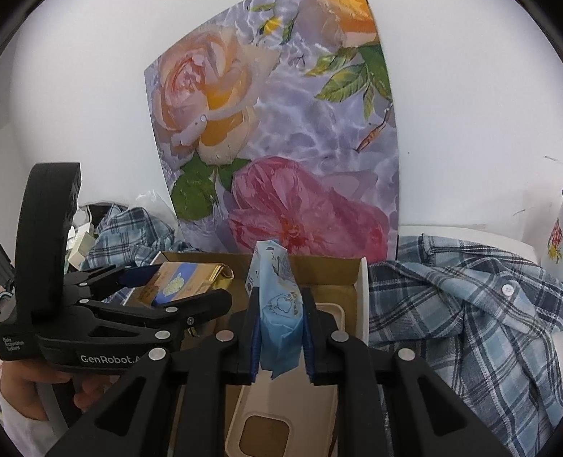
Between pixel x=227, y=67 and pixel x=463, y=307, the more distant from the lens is pixel x=227, y=67.
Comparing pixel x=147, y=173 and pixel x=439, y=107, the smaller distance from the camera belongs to pixel x=439, y=107.
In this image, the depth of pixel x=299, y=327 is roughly 0.089 m.
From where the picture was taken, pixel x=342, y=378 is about 0.058 m away.
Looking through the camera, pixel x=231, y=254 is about 0.211 m away.
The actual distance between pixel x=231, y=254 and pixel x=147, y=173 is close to 0.276 m.
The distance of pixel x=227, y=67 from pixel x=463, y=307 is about 0.294 m.
